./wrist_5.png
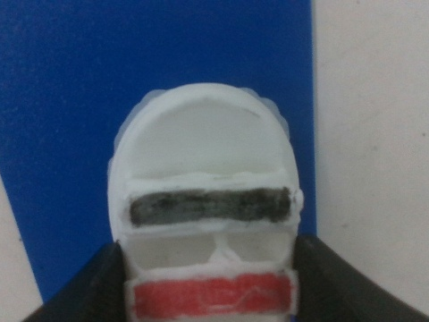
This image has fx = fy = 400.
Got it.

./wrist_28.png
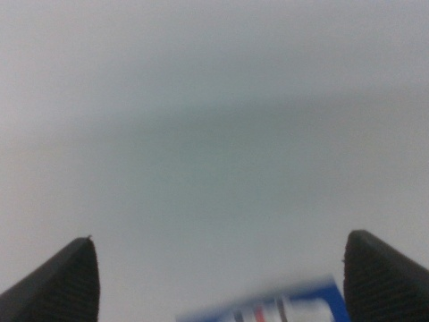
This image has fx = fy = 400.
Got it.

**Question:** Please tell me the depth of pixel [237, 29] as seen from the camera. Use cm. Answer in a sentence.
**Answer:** As far as I can tell, pixel [237, 29] is 56.1 cm from the camera.

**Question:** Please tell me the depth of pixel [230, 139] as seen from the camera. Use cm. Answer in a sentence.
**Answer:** The camera is separated from pixel [230, 139] by 67.3 cm.

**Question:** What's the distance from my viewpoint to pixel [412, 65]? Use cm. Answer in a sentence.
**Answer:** Seen from the camera, pixel [412, 65] lies at a depth of 73.4 cm.

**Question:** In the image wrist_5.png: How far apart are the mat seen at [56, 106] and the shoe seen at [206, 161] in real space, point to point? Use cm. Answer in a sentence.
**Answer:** The segment joining the mat seen at [56, 106] and the shoe seen at [206, 161] has a length of 6.5 cm.

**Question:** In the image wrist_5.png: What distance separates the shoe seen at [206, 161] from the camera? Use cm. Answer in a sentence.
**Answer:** The estimated depth of the shoe seen at [206, 161] from the camera is 10.1 cm.

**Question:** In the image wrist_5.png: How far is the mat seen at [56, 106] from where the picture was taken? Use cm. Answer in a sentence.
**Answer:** In camera coordinates, the mat seen at [56, 106] has a depth of 13.7 cm.

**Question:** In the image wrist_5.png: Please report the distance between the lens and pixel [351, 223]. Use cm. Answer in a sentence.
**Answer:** The camera is separated from pixel [351, 223] by 16.4 cm.

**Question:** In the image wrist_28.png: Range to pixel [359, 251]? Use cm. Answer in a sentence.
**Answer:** The estimated depth of pixel [359, 251] from the camera is 10.7 cm.

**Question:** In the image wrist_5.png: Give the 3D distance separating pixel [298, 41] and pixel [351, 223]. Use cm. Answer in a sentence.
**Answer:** The 3D distance between pixel [298, 41] and pixel [351, 223] comes to 7.6 cm.

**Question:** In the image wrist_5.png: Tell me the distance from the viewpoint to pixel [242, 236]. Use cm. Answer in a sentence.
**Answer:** Pixel [242, 236] is at a depth of 9.8 cm.

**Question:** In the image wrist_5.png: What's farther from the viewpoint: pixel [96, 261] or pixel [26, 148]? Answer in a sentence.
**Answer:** Of pixel [96, 261] and pixel [26, 148], the more remote from the camera is pixel [26, 148].

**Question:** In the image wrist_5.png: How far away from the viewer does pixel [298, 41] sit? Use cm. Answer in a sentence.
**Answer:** Looking through the camera, pixel [298, 41] is about 13.4 cm away.

